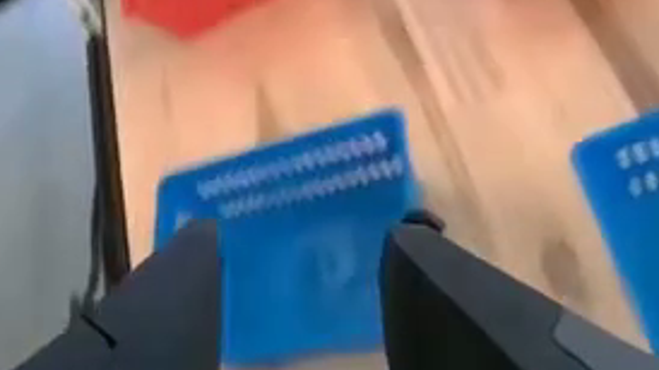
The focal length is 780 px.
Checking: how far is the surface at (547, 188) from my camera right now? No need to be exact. approximately 16 inches
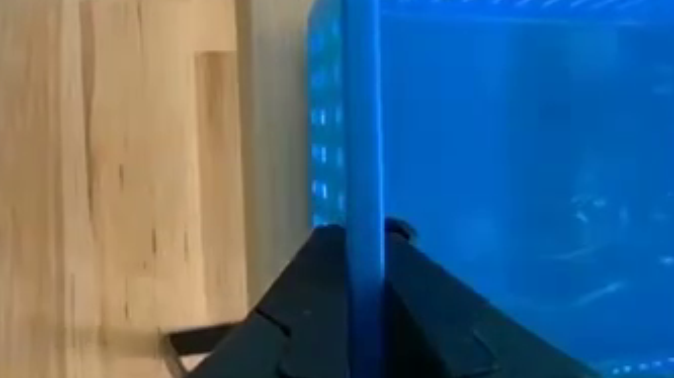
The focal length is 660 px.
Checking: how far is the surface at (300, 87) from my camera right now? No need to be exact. approximately 6 inches
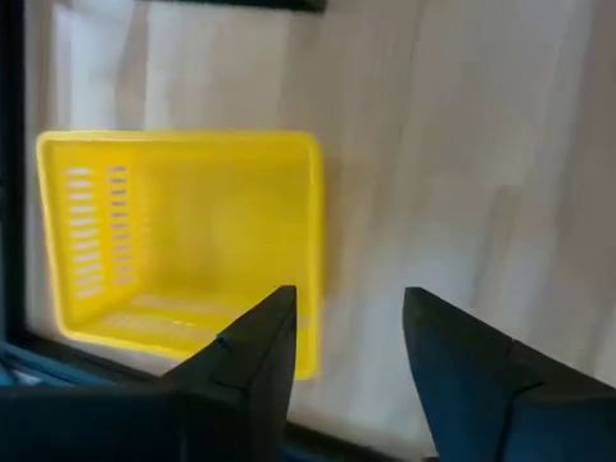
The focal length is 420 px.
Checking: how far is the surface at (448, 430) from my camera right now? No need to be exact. approximately 3 inches
